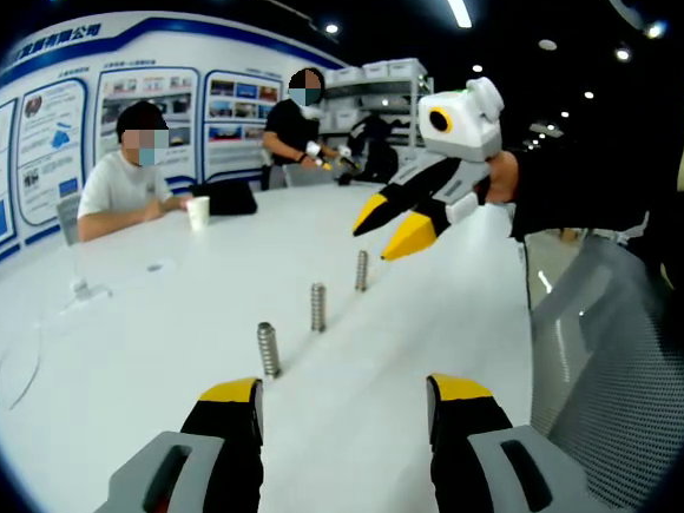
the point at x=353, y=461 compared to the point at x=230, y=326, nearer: The point at x=353, y=461
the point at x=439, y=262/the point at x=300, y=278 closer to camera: The point at x=300, y=278
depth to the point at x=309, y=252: 0.49 m
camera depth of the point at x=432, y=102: 0.19 m
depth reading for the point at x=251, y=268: 0.41 m
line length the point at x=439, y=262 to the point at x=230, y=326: 0.39 m
